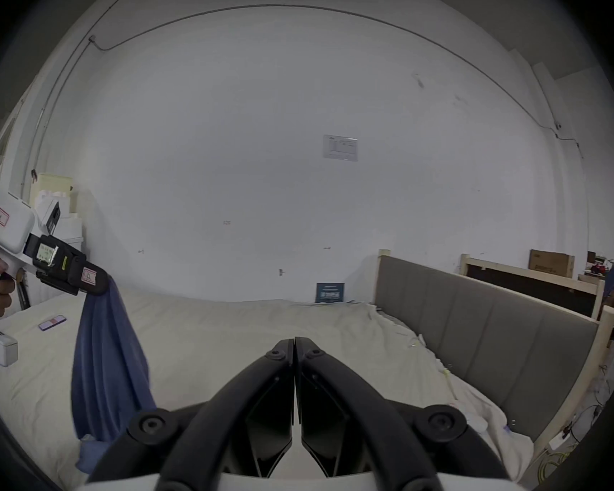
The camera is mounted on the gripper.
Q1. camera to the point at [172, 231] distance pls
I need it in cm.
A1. 110.6 cm, roughly.

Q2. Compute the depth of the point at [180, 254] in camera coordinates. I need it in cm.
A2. 112.1 cm, roughly.

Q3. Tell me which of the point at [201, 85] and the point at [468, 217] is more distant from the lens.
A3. The farther one is the point at [468, 217].

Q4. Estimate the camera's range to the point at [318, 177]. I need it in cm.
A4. About 119.2 cm from the camera.

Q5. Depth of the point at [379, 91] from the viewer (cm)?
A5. I'd estimate 119.0 cm.

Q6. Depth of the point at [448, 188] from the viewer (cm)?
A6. Its depth is about 130.5 cm.

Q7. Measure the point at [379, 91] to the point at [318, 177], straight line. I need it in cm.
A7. It's about 88.1 cm.

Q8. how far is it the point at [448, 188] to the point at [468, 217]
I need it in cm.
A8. Just about 32.0 cm.

